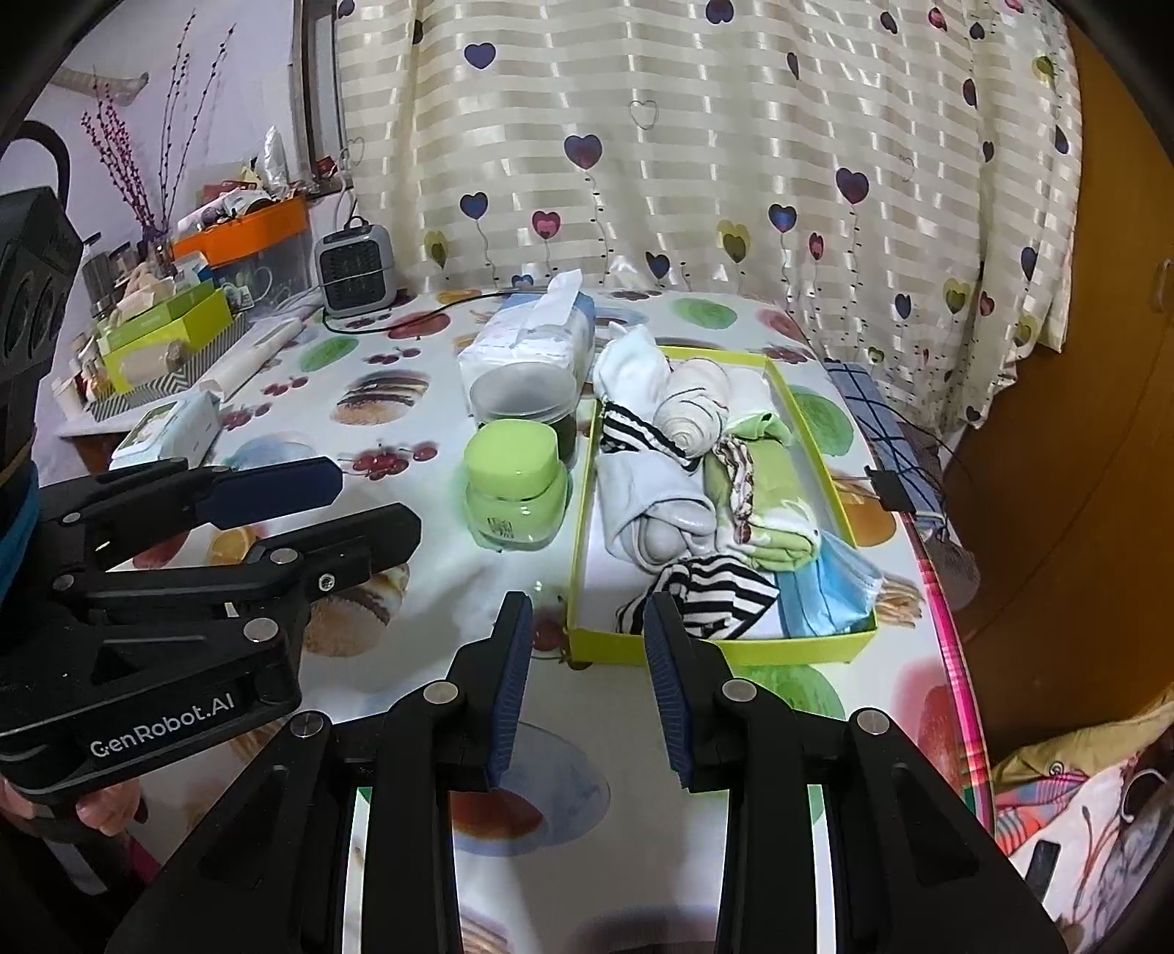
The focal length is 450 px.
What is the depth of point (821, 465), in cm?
26.5
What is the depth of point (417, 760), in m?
0.06
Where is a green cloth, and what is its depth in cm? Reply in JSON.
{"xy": [771, 499], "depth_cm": 22.2}
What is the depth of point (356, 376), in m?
0.43
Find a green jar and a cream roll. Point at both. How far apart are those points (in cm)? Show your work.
Green jar: pixel (514, 484), depth ≈ 22.5 cm
Cream roll: pixel (694, 414), depth ≈ 27.2 cm
Gap in the image plane ≈ 11.2 cm
Depth gap = 27.2 - 22.5 = 4.7 cm
Total distance = sqrt(gap in the image plane^2 + depth gap^2) = sqrt(11.2^2 + 4.7^2) = 12.1 cm
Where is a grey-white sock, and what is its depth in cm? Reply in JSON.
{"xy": [654, 514], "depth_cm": 22.7}
